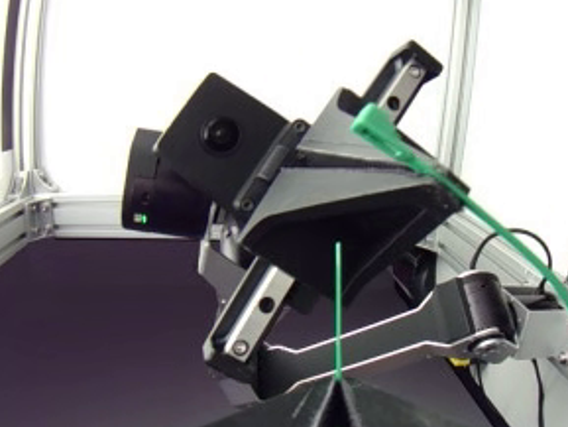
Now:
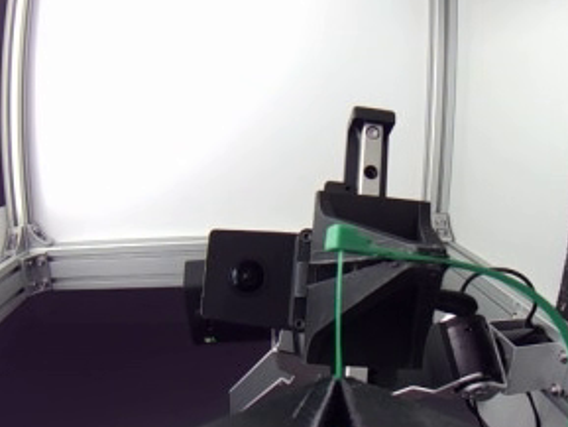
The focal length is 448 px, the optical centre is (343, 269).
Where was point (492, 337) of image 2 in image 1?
[505, 299]
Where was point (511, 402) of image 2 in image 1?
[517, 369]
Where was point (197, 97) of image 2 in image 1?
[217, 50]
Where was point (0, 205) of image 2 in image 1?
[8, 148]
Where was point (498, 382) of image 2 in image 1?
[510, 342]
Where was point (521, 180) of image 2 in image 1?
[538, 152]
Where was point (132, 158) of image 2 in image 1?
[146, 107]
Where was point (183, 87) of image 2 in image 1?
[204, 39]
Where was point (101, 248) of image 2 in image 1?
[107, 196]
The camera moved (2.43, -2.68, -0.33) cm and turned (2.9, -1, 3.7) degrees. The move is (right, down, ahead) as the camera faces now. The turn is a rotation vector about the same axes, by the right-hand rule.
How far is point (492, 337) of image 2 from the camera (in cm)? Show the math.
In image 1: (505, 299)
Lens distortion: too large to triangulate
Depth by eye ≈ 42.6 cm
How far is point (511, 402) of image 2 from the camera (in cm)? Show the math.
In image 1: (517, 369)
Lens distortion: too large to triangulate
Depth by eye ≈ 57.3 cm
